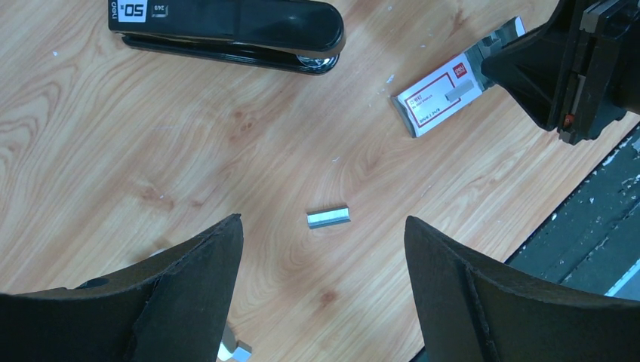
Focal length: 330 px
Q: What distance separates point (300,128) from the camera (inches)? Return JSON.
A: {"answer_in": 10.3}
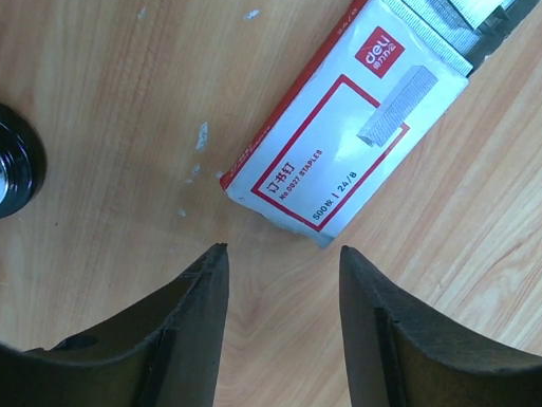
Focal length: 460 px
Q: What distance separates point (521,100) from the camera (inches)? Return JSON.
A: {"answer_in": 5.6}
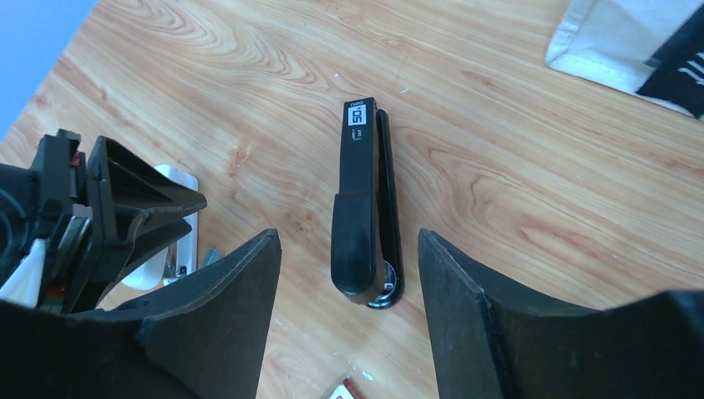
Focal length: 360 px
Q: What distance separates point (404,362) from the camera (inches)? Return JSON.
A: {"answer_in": 9.6}
